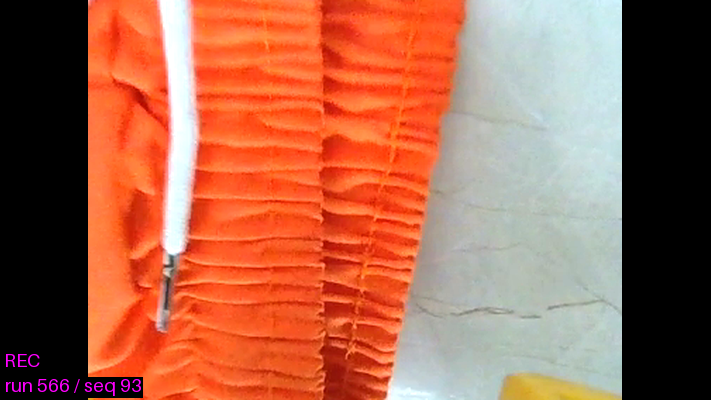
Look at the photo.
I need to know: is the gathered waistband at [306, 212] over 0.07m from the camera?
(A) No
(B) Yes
(B)
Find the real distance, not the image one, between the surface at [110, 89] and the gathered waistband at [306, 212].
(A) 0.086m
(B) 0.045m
(B)
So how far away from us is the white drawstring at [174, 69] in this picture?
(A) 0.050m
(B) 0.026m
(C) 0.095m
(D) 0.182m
(C)
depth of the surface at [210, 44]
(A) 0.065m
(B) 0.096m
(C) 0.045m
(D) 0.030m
(B)
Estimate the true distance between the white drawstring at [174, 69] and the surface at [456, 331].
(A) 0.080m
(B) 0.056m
(A)
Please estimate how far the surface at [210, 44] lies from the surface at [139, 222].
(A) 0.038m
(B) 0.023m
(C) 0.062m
(A)
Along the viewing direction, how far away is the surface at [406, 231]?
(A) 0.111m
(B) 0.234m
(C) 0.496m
(A)
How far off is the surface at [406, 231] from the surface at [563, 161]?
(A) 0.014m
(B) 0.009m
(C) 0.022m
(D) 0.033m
(D)
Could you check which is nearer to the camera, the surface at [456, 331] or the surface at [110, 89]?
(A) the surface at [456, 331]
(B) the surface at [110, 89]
(B)
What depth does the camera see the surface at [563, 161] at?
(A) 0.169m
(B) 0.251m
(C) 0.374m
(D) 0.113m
(D)
